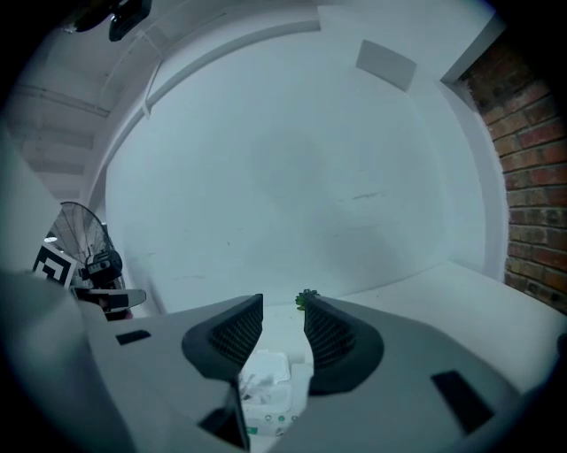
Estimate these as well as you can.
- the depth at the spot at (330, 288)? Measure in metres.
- I'd estimate 0.393 metres.
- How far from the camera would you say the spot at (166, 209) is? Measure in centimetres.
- I'd say 49.9 centimetres.
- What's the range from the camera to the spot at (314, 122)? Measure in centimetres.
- Somewhere near 36.5 centimetres.
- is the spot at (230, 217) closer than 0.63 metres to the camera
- yes
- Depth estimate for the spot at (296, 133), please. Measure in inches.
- Looks like 14.9 inches.
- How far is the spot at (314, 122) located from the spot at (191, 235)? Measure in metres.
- 0.614 metres
